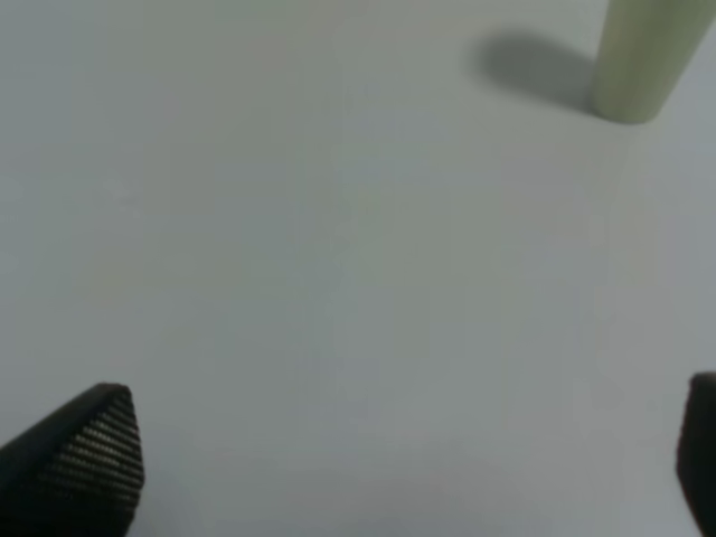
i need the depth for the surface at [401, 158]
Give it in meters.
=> 0.400 meters
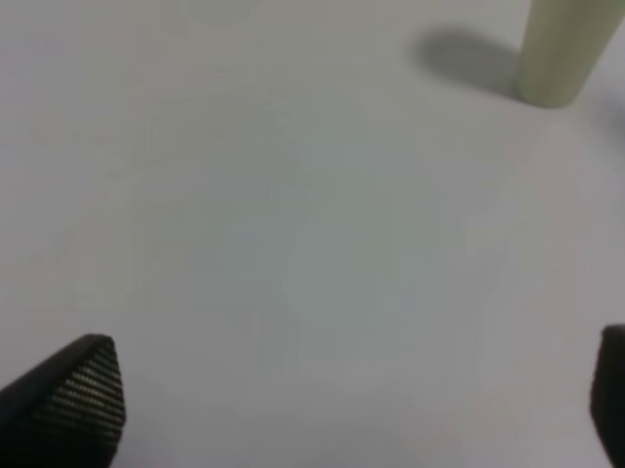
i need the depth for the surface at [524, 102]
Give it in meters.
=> 0.427 meters
